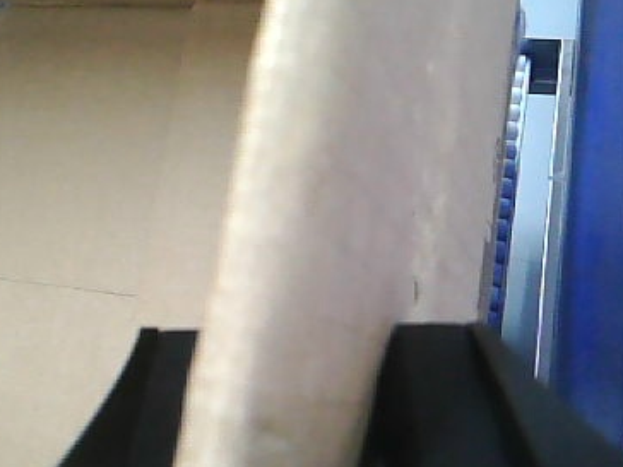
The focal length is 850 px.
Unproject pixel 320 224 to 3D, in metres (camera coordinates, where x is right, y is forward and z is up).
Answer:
(0.001, 0.083, 0.001)

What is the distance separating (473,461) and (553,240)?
0.398 m

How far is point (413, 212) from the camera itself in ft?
0.397

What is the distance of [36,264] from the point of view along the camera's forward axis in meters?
0.362

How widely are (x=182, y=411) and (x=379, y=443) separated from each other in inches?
1.01

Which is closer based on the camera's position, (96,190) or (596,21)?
(96,190)

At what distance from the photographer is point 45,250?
362 mm

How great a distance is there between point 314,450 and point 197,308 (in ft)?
0.810

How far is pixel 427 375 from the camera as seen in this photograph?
3.94 inches

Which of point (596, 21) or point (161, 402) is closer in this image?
point (161, 402)

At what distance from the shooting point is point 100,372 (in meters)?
0.343

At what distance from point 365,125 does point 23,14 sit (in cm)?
34.8

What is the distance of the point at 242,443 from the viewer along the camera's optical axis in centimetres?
7.5

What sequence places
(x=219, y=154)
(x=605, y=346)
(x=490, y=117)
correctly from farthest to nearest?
1. (x=605, y=346)
2. (x=219, y=154)
3. (x=490, y=117)

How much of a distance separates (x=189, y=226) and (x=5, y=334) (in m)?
0.093

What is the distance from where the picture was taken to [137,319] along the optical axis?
0.343m

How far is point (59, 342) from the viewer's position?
0.352 meters

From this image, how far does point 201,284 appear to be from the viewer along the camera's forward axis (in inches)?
12.97

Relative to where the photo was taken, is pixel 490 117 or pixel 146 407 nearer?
pixel 146 407

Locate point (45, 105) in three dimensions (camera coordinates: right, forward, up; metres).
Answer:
(-0.120, 0.379, 0.058)

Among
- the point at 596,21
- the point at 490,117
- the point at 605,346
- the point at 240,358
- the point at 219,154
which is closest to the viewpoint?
the point at 240,358

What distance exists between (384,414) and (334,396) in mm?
16

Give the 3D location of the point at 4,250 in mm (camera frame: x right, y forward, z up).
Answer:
(-132, 368, -7)
